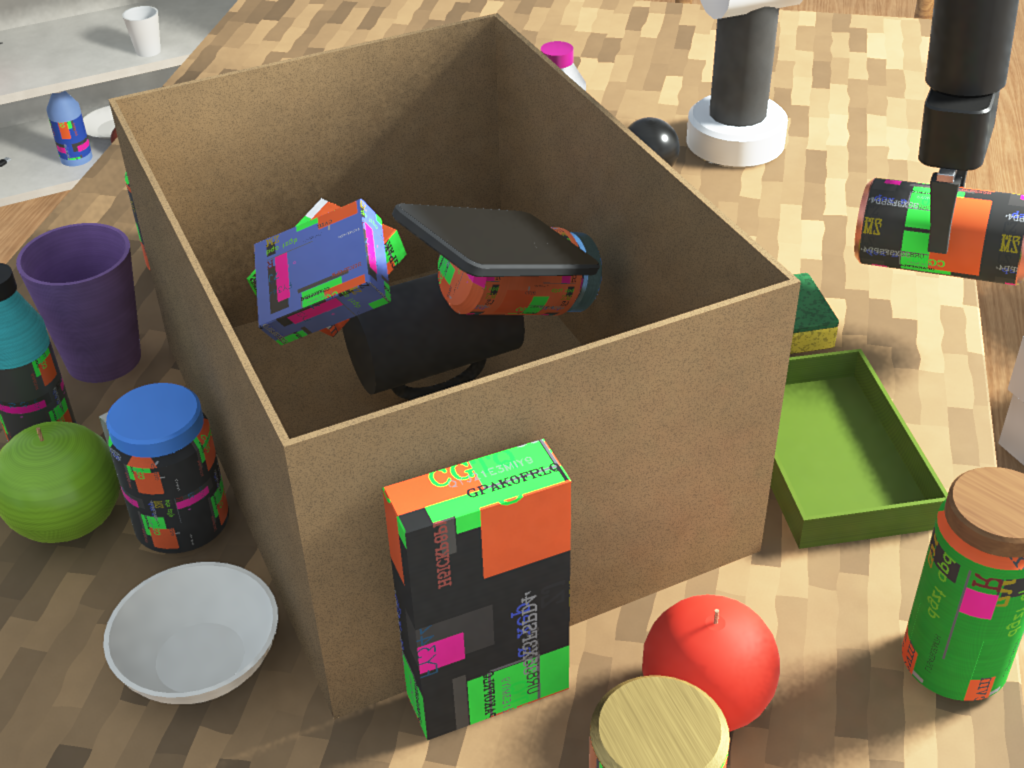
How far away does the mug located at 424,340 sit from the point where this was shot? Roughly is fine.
It's roughly 35 inches from the lens.

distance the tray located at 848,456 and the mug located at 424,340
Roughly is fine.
Roughly 12 inches.

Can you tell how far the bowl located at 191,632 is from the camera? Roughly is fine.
I'd say 32 inches.

